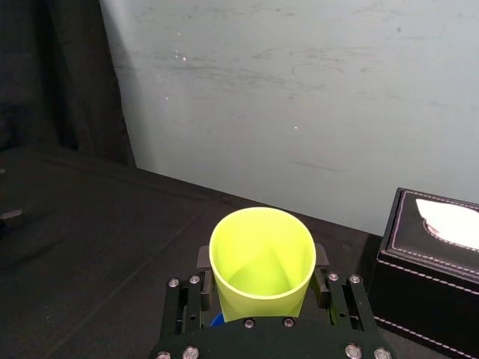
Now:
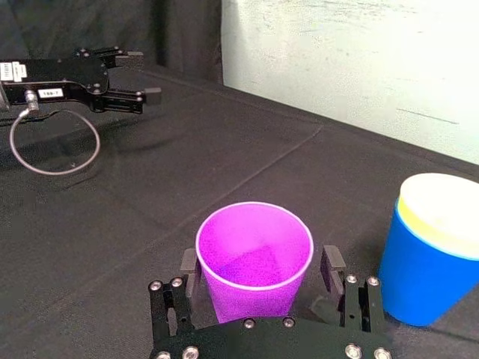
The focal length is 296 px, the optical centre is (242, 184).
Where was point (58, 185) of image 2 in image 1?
out of view
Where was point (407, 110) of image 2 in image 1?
[297, 161]
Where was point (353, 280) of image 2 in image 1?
on the gripper
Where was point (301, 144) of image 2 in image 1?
[187, 227]
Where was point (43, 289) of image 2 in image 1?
out of view
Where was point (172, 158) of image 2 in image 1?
[53, 269]
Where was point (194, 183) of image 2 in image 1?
[71, 297]
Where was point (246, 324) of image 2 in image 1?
on the gripper
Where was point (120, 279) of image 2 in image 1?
out of view
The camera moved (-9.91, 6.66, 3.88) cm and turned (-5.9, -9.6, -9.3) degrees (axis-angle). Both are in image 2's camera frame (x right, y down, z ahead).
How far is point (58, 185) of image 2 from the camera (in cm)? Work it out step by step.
Match in image 1: out of view, so can't triangulate
Estimated depth: about 33.6 cm
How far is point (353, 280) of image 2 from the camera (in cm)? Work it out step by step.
Match in image 1: it moves with the camera, so can't triangulate
Estimated depth: about 15.3 cm
